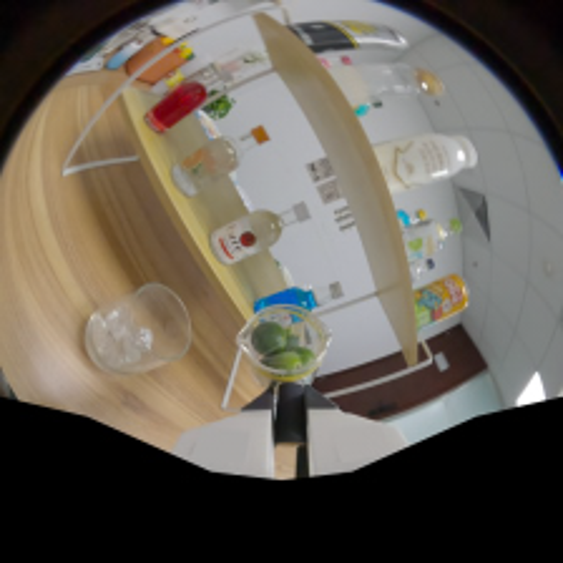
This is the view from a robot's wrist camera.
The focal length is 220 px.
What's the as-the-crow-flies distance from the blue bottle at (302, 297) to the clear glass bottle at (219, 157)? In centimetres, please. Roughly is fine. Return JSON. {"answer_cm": 16}
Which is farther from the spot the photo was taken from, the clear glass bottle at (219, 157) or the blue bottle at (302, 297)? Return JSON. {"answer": "blue bottle"}
